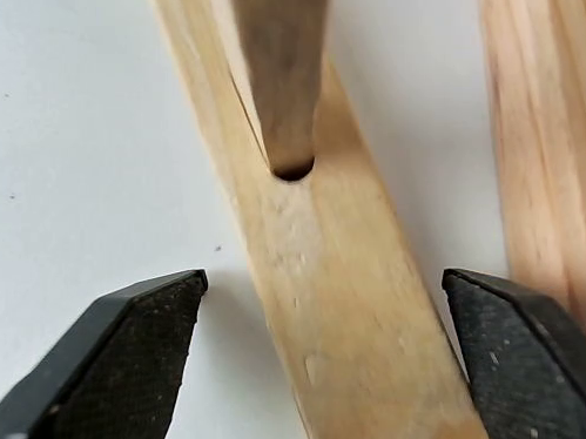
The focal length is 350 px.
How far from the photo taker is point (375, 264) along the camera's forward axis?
8.3 centimetres

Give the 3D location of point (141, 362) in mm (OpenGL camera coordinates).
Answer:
(-30, -28, -70)

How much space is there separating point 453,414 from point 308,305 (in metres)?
0.040

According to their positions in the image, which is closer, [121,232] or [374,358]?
[374,358]

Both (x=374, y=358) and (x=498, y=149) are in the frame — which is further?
(x=498, y=149)

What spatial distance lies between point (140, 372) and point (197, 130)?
74 millimetres

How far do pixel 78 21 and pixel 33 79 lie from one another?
2.3cm

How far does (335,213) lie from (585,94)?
0.090 meters

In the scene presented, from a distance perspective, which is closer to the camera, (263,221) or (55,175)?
(263,221)

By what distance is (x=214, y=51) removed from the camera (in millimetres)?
104

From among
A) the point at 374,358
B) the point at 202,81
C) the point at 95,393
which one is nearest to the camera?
the point at 95,393

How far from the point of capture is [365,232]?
0.084 m

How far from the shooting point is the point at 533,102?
0.368ft

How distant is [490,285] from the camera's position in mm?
75

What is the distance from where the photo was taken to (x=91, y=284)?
10.3cm

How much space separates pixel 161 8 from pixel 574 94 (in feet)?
0.405

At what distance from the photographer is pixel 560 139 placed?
105mm

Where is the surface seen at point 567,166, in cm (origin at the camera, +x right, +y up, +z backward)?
(8.0, 1.6, -10.2)

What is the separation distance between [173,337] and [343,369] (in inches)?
1.60

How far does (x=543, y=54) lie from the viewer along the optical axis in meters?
0.113

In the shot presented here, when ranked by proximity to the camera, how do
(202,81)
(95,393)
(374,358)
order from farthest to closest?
(202,81) → (374,358) → (95,393)

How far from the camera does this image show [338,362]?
0.259ft

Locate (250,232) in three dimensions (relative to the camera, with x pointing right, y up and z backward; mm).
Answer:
(-10, -3, -87)
